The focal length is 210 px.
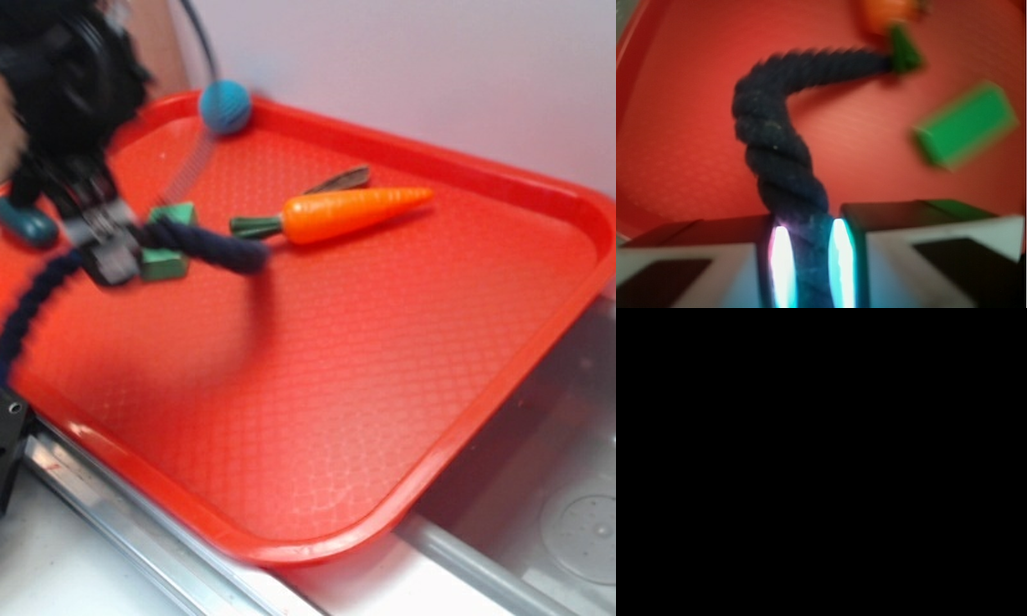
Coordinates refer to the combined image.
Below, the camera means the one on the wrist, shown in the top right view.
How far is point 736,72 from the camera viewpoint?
152mm

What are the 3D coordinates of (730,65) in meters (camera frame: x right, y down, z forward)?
(-0.060, -0.068, 0.153)

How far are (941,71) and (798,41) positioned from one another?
0.356 feet

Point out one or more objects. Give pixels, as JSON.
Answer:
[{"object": "block", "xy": [966, 125]}, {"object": "rope", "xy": [776, 154]}]

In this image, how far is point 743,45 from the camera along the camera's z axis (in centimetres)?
15.3

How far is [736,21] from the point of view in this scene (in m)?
0.15

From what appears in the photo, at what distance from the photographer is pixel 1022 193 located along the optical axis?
0.479 feet

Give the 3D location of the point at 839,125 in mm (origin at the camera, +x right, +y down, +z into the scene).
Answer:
(20, -22, 150)

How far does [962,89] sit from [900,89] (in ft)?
0.16

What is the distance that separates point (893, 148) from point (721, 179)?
123mm

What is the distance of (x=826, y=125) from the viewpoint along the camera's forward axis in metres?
0.15

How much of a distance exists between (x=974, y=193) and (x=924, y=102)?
7.6 cm

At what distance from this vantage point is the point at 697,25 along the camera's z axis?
0.15 meters

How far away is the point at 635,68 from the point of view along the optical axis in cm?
15.0
